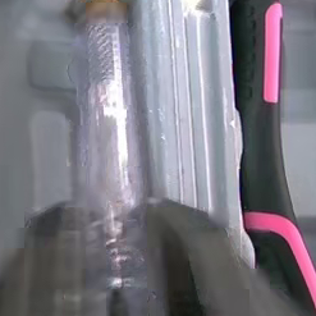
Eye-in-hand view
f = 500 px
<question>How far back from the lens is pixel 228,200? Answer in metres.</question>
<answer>around 0.116 metres</answer>
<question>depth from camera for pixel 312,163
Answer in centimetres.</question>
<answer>around 13.6 centimetres</answer>
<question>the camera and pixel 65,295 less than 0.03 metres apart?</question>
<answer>no</answer>
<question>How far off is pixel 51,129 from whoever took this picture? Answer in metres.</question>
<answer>around 0.112 metres</answer>
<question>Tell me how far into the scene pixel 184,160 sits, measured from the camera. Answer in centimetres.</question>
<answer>around 11.3 centimetres</answer>
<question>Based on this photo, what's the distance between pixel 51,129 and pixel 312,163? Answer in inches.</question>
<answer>around 2.7 inches</answer>
